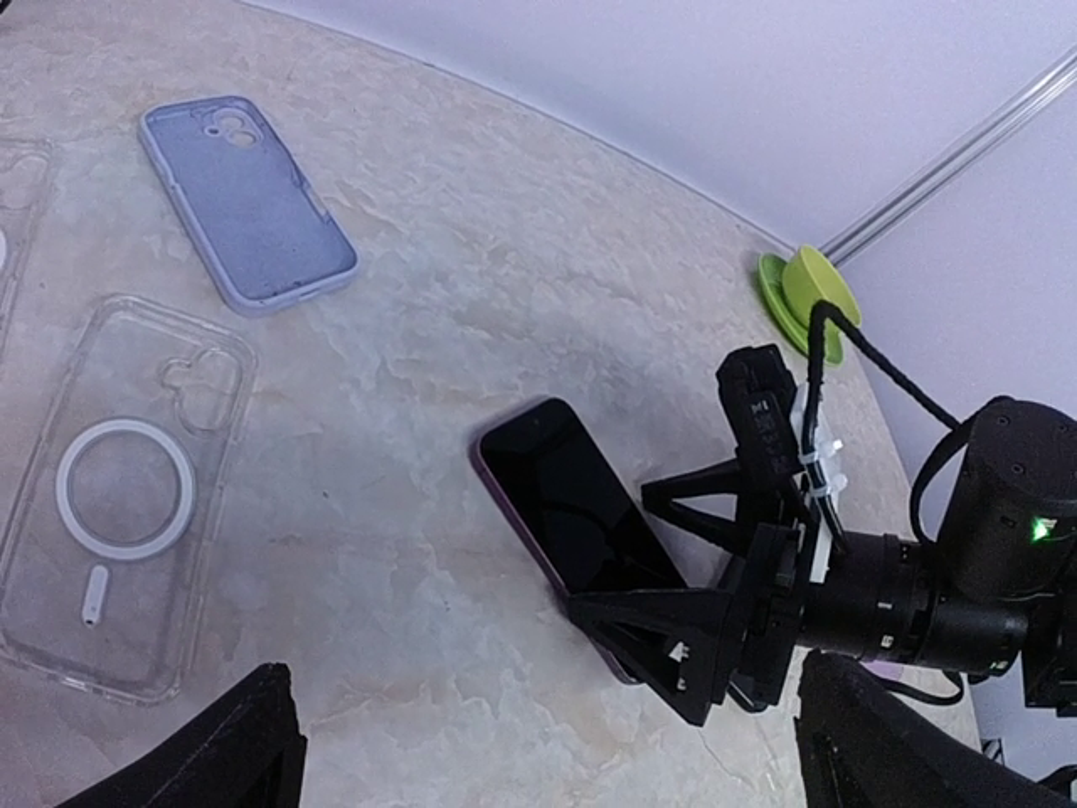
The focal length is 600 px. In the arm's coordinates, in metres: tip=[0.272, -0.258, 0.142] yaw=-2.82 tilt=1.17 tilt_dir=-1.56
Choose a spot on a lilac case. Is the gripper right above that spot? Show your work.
Lilac case: at (275, 251)
Going straight down, the gripper lands at: (331, 725)
Gap right in the picture ≈ -0.067 m
Gap up in the picture ≈ 0.205 m
Picture right, in the arm's axes = (cos(yaw), sin(yaw)) = (cos(-2.82), sin(-2.82)) = (-0.949, -0.316)
Picture up, in the arm's axes = (-sin(yaw), cos(yaw)) = (0.316, -0.949)
Move = gap right · picture right + gap up · picture up = -0.067 · (-0.949, -0.316) + 0.205 · (0.316, -0.949) = (0.128, -0.173) m
Target = tip + move = (0.272, -0.258) + (0.128, -0.173) = (0.400, -0.431) m
Length of the move = √(0.128² + (-0.173)²) = 0.215 m
Lined up (within 0.02 m)? 0.215 ≥ 0.02, so no
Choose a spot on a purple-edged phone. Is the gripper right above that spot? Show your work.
Purple-edged phone: at (544, 470)
Going straight down, the gripper lands at: (331, 725)
Gap right in the picture ≈ 0.090 m
Gap up in the picture ≈ 0.130 m
Picture right, in the arm's axes = (cos(yaw), sin(yaw)) = (cos(-2.82), sin(-2.82)) = (-0.949, -0.316)
Picture up, in the arm's axes = (-sin(yaw), cos(yaw)) = (0.316, -0.949)
Move = gap right · picture right + gap up · picture up = 0.090 · (-0.949, -0.316) + 0.130 · (0.316, -0.949) = (-0.044, -0.152) m
Target = tip + move = (0.272, -0.258) + (-0.044, -0.152) = (0.228, -0.410) m
Length of the move = √((-0.044)² + (-0.152)²) = 0.158 m
Lined up (within 0.02 m)? 0.158 ≥ 0.02, so no
